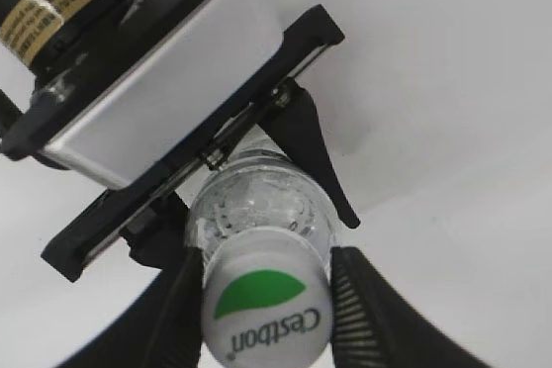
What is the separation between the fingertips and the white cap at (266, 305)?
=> 1.8 centimetres
